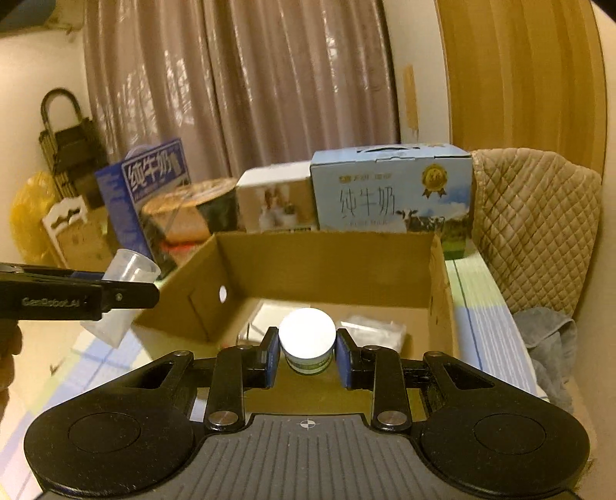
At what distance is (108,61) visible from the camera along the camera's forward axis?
113.7 cm

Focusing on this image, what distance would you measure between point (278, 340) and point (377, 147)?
449mm

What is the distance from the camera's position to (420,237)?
1.125 ft

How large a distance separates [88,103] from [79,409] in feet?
7.495

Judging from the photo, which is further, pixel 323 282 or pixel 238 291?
pixel 238 291

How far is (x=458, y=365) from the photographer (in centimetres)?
7.8

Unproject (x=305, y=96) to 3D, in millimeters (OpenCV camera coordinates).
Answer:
(-8, -810, 1200)

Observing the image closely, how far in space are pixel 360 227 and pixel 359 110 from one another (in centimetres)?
102.1

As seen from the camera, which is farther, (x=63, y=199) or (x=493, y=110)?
(x=63, y=199)

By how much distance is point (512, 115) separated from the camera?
43.5 cm

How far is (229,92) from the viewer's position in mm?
1186

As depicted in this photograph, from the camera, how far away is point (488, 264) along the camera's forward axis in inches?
21.52

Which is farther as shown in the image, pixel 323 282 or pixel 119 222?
pixel 119 222

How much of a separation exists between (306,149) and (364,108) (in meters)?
0.358

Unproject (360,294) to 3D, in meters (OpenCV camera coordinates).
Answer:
(0.079, 0.041, 0.422)

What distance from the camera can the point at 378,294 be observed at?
413mm

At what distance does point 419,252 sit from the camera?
355mm

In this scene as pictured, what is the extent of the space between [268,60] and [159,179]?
1.037 meters

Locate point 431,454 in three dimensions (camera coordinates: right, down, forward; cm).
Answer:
(2.4, 3.7, 4.3)

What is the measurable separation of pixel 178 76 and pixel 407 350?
1.652 m

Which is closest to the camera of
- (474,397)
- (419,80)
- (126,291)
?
(474,397)

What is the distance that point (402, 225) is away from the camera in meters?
0.466

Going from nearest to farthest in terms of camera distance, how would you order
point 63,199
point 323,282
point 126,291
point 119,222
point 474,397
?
point 474,397, point 126,291, point 323,282, point 119,222, point 63,199
